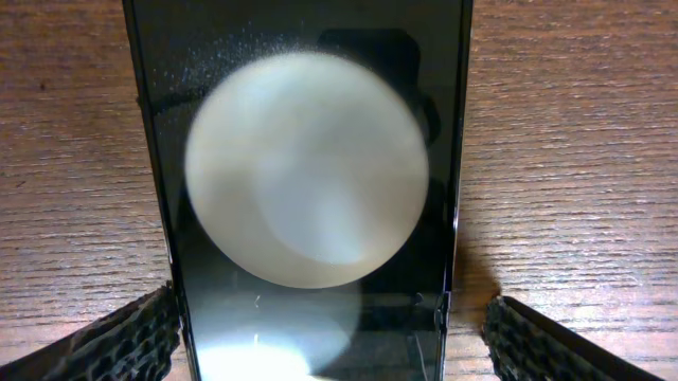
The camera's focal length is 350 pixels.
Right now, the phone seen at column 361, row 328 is 9 millimeters from the gripper tips.
